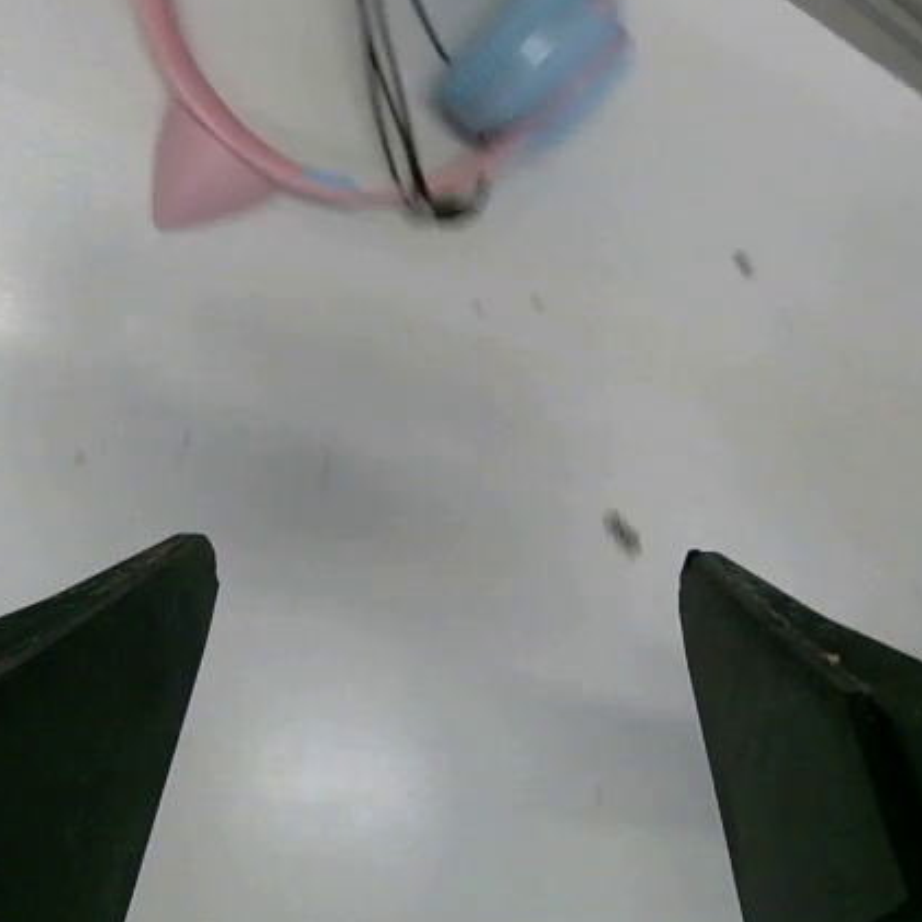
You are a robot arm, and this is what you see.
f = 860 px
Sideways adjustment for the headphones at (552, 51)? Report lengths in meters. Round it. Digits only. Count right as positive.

0.03

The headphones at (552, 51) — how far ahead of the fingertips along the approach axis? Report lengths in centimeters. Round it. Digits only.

25

